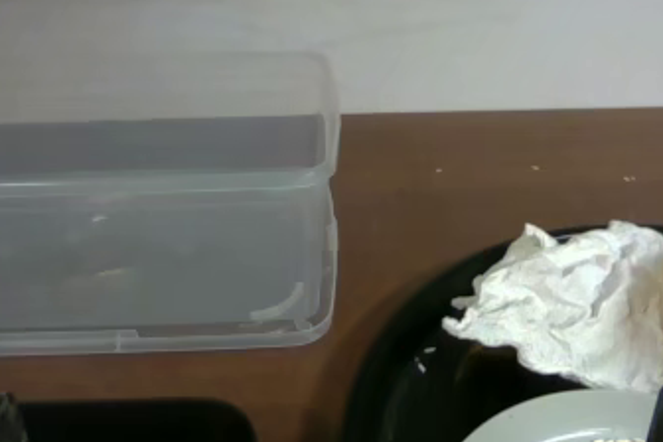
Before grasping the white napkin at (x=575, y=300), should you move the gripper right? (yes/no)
yes
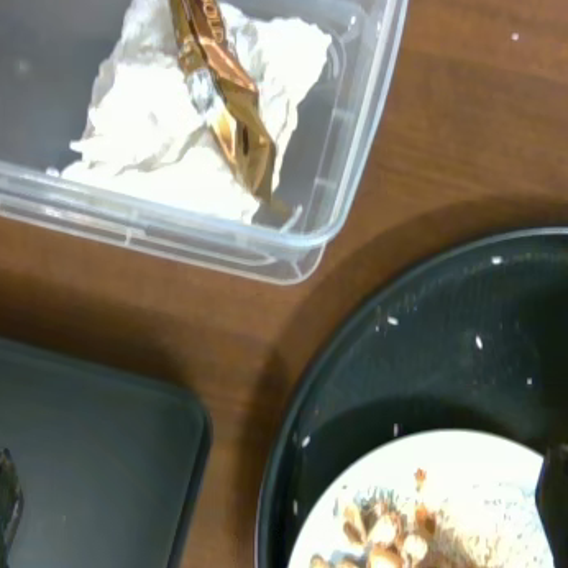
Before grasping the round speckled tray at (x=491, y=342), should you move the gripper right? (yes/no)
yes
